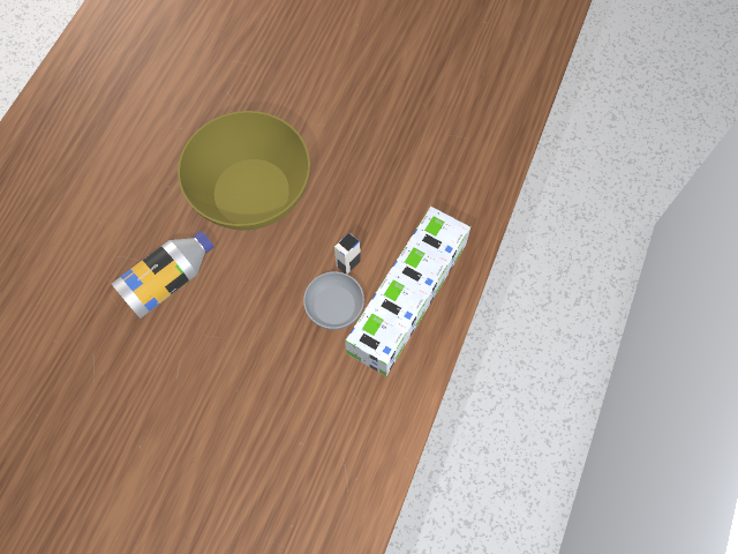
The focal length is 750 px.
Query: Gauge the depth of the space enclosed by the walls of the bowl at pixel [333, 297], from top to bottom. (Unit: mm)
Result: about 21 millimeters
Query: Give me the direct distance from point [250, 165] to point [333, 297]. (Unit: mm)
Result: about 245 millimeters
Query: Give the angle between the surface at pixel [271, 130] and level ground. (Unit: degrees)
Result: about 68°
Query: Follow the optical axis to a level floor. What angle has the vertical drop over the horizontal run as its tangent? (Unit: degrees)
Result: about 68°
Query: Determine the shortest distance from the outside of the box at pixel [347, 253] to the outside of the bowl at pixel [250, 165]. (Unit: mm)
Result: about 82 millimeters
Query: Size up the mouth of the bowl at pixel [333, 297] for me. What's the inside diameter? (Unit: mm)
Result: about 78 millimeters
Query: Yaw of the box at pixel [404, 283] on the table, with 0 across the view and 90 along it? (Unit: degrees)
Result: about 59°
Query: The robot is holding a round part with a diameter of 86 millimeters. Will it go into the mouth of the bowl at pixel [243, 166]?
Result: yes
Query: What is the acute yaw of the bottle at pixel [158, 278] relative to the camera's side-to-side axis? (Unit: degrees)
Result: about 42°
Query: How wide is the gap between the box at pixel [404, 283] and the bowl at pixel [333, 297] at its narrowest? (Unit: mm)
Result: about 9 millimeters
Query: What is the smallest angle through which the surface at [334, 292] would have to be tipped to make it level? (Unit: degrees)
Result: about 1°
